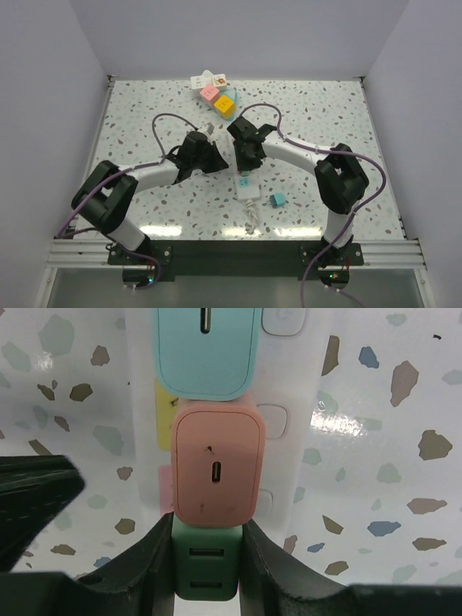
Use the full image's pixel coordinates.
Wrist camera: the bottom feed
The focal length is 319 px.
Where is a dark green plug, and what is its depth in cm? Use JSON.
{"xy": [205, 568], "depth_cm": 11.1}
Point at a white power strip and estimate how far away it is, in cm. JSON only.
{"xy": [301, 381], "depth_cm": 14.6}
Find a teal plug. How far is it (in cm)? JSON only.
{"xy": [206, 332], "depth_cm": 8.2}
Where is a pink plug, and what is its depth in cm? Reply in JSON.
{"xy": [216, 466], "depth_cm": 9.6}
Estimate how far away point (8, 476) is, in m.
0.110
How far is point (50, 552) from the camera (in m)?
0.233
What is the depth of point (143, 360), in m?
0.136
